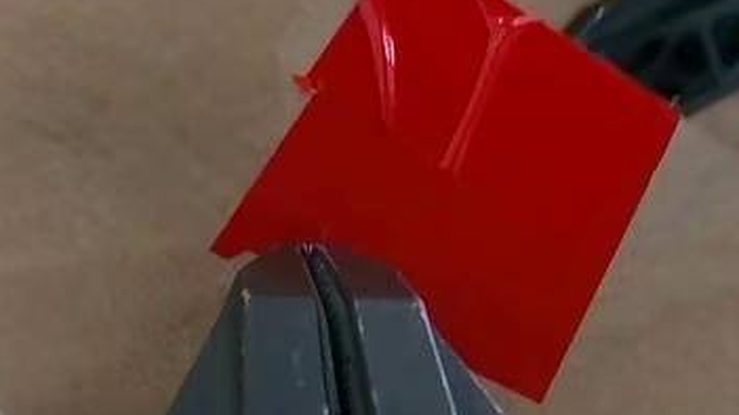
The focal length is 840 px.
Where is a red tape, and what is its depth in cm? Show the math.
Location: (449, 156)
Endpoints: (305, 91), (618, 248)
Span in the image = √((618 − 305)² + (248 − 91)²) = 350 px
Real span ≈ 4.7 cm
Depth = focal length × real span ÷ span in the image = 840 × 4.7 ÷ 350 = 11.3 cm
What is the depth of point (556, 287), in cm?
10.8
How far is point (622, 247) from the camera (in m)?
0.11
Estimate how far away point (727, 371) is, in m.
0.11
